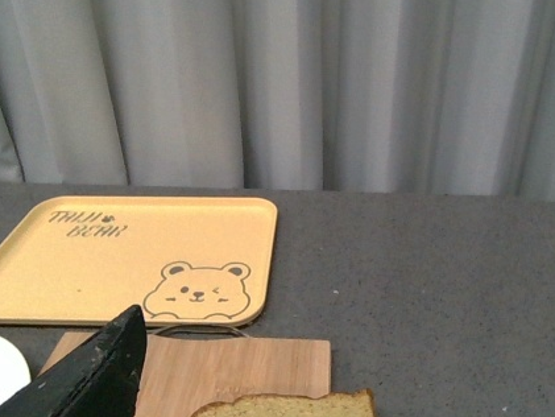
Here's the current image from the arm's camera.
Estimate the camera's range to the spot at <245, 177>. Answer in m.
It's 0.763 meters away.
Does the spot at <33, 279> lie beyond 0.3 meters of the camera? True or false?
true
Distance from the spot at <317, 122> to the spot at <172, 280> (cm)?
approx 28.0 centimeters
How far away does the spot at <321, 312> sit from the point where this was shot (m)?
Roughly 0.514 meters from the viewpoint.
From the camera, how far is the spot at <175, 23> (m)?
0.611 meters or so.
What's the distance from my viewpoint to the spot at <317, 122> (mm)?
Maybe 688 millimeters.
